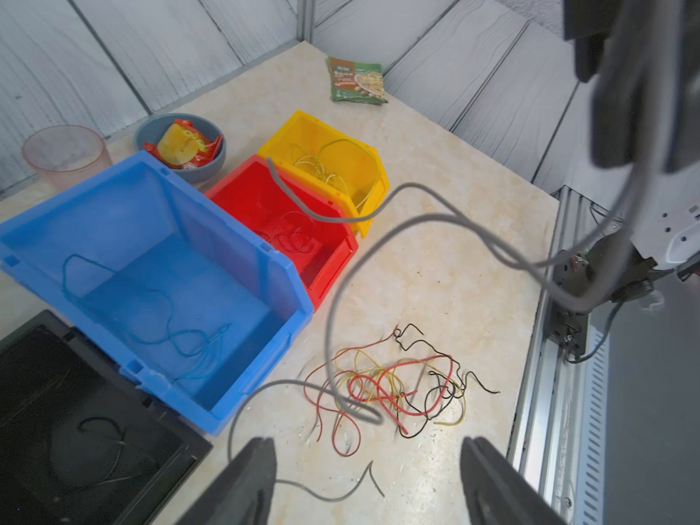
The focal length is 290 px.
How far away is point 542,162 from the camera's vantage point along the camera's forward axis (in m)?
0.677

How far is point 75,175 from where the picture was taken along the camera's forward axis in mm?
338

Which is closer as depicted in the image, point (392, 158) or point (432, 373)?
point (432, 373)

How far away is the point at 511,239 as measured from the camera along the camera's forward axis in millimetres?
557

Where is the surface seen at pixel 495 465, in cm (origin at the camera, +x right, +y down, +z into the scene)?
(3.7, 4.9, 7.2)

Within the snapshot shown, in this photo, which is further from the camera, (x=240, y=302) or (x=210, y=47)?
(x=210, y=47)

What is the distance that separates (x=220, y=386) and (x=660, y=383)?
2.230ft

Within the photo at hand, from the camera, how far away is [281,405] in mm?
330

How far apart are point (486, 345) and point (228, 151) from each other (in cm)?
50.3

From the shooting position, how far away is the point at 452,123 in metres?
0.716

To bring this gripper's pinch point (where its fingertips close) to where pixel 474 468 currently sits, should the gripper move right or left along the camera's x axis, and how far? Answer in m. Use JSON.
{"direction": "right", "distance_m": 0.031}

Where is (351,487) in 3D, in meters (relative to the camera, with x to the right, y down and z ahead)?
(0.002, 0.227, 0.305)

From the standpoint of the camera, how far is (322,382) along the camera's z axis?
0.353 meters

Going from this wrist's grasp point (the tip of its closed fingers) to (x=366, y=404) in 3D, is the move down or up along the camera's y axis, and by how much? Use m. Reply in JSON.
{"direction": "down", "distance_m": 0.107}

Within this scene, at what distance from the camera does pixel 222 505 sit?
0.061 metres

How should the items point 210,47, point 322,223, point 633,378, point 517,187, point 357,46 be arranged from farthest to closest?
1. point 357,46
2. point 517,187
3. point 210,47
4. point 633,378
5. point 322,223

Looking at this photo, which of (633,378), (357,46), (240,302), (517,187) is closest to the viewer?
(240,302)

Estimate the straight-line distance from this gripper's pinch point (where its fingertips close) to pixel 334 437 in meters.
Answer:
0.268

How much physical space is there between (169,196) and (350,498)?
36.2 centimetres

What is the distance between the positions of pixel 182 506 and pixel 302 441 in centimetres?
11.9

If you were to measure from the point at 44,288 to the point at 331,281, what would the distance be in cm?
26.3

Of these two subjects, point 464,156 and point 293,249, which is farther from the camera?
point 464,156

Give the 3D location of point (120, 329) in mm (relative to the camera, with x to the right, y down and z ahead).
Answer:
(-253, 71, 331)

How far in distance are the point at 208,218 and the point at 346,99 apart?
45.4 cm

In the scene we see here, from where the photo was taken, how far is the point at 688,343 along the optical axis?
20.53 inches

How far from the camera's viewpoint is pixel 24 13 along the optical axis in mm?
349

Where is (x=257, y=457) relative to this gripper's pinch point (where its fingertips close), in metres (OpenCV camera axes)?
(-0.028, -0.006, -0.015)
